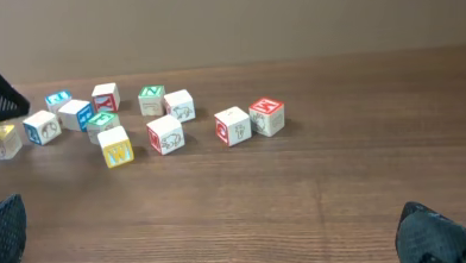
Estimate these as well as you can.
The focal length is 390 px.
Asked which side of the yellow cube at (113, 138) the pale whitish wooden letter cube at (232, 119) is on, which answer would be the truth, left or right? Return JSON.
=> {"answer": "right"}
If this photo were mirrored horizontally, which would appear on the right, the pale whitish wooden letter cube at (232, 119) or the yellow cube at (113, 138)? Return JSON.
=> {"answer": "the yellow cube"}
